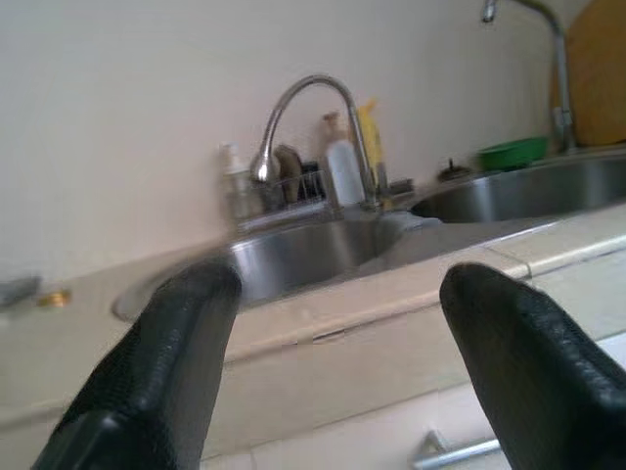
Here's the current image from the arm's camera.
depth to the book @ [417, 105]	not found
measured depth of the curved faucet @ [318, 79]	27 inches
